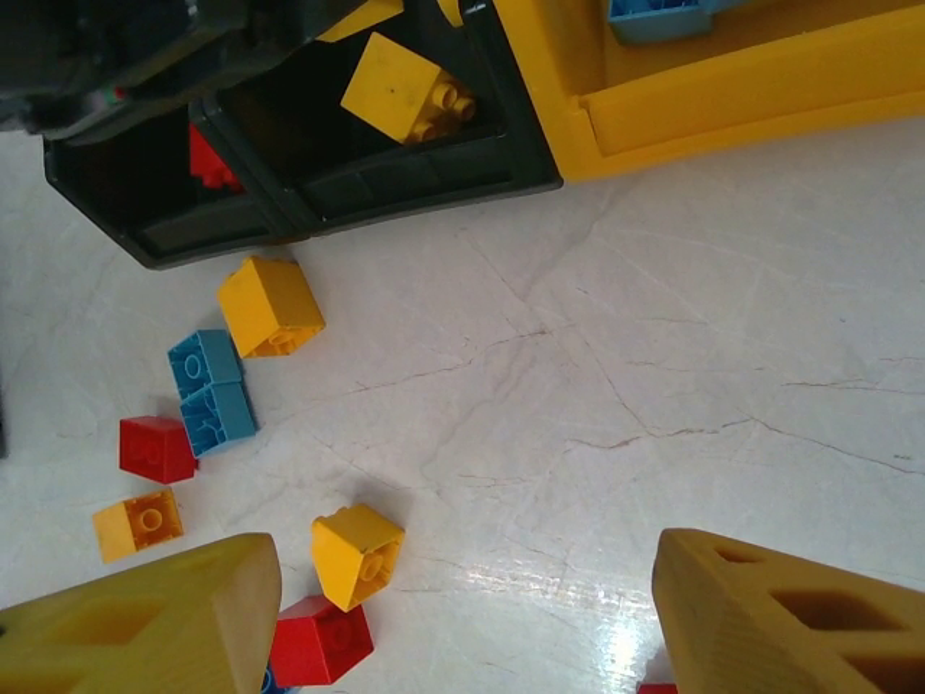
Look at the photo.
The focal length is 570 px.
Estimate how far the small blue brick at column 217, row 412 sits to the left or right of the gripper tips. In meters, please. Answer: left: 0.130
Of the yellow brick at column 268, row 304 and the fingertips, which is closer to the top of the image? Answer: the yellow brick at column 268, row 304
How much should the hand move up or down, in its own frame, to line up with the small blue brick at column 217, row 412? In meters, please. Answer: down: 0.092
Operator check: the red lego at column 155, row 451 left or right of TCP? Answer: left
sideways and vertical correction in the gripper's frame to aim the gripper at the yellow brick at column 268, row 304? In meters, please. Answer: left: 0.091 and down: 0.027
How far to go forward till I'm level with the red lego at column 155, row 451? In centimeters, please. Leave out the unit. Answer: 20.4
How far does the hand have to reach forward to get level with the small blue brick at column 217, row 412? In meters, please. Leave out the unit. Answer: 0.188
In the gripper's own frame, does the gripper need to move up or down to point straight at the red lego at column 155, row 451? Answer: down
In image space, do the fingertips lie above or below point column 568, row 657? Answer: above
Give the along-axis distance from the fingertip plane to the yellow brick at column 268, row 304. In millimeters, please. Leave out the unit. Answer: 181
